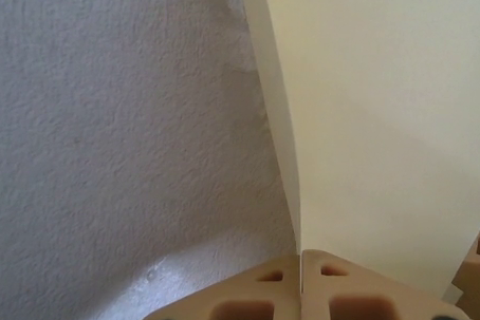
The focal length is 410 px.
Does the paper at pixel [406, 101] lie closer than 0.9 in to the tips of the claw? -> no
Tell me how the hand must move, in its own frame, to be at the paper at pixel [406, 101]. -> 1.2 in right, 1.0 in up, 1.5 in forward
